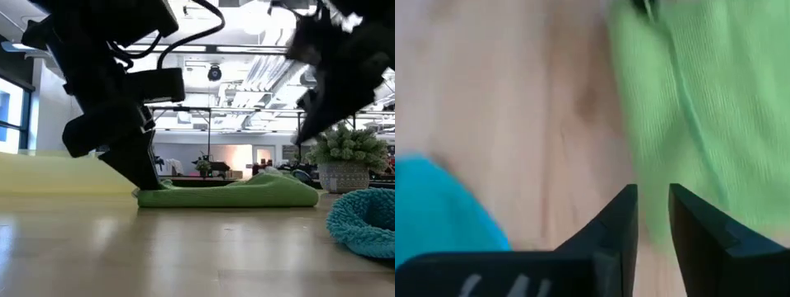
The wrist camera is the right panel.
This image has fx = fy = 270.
Sighting down the gripper, is the lime towel at pixel column 758, row 108 within 5 cm of that line? Reply YES or NO.
NO.
Operator check: the teal towel at pixel column 421, row 207 left or right of TCP?
left
How far away does the teal towel at pixel column 421, row 207 sit from the point where this was shot? Use centimetres.
18
In the wrist cam view, is the teal towel at pixel column 421, row 207 up or down from where the gripper points, and by how much? Use centimetres. Use signs: + is up.
-4
